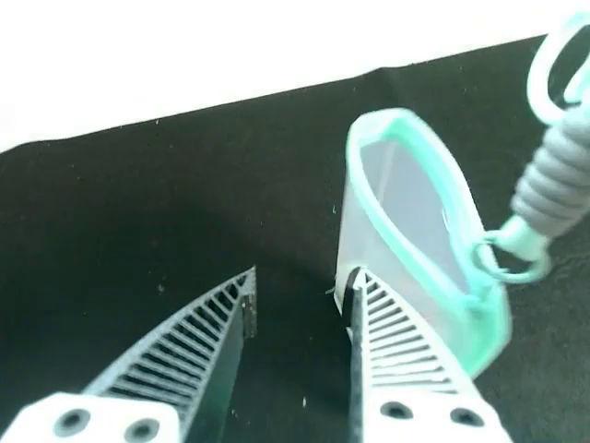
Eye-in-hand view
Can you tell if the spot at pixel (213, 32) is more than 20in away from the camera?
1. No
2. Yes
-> 1
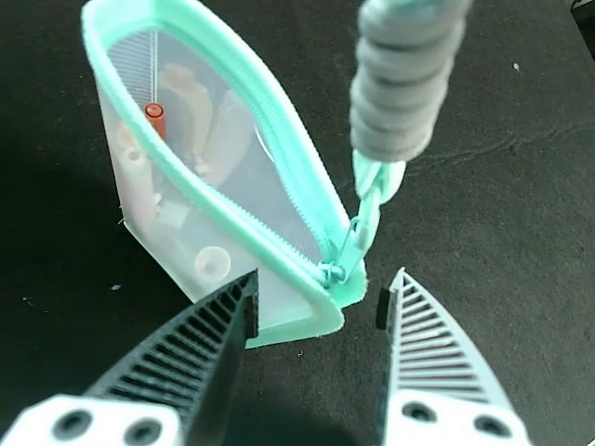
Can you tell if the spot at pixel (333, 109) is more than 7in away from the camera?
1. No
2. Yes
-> 2
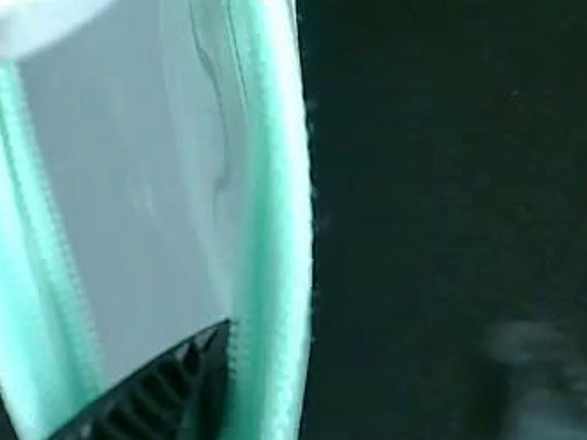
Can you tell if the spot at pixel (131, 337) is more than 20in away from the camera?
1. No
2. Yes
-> 1
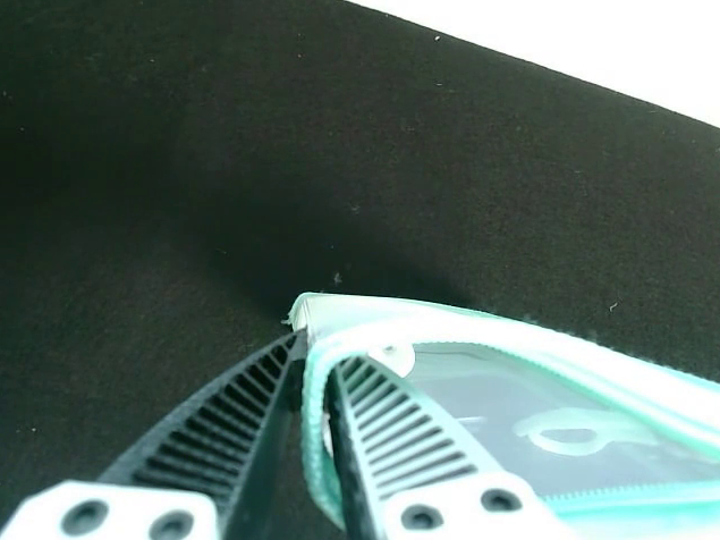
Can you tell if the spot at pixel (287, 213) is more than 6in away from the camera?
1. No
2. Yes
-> 2
